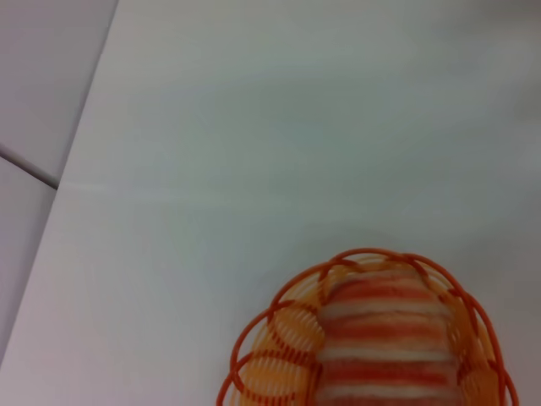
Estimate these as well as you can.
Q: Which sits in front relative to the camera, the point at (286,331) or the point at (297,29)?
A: point at (286,331)
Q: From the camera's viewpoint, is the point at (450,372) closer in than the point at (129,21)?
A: Yep
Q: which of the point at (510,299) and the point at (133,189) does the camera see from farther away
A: point at (133,189)
